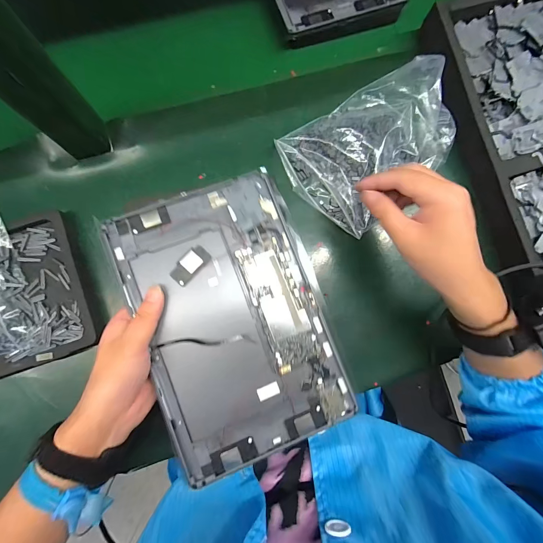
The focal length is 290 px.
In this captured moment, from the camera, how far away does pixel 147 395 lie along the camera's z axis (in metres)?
0.256

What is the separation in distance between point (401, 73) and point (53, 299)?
47.1 centimetres

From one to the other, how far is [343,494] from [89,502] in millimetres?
215

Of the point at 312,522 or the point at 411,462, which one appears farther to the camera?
the point at 411,462

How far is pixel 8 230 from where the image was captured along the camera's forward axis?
1.022 feet

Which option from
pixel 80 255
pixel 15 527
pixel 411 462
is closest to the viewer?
pixel 15 527

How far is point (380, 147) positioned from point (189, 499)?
0.398m

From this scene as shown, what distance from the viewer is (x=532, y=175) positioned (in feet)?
1.116

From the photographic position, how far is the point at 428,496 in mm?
243

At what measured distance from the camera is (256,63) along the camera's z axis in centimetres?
37.8

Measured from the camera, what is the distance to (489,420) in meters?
0.280

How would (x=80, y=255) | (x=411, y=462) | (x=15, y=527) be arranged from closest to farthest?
(x=15, y=527) < (x=411, y=462) < (x=80, y=255)

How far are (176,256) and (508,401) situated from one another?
0.331 meters

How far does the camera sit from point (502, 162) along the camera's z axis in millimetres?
331

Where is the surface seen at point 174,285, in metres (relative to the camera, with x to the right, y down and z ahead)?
(-0.093, 0.013, 0.273)

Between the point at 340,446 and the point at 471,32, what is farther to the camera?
the point at 471,32

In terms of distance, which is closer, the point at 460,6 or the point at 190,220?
the point at 190,220

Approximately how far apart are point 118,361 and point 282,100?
1.131ft

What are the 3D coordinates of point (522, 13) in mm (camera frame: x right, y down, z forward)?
(304, -313, 349)

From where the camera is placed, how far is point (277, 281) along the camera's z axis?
28.2cm

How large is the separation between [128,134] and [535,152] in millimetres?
476

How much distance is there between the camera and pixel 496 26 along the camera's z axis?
1.149 feet

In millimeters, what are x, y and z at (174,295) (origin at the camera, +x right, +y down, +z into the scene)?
(-92, 23, 273)
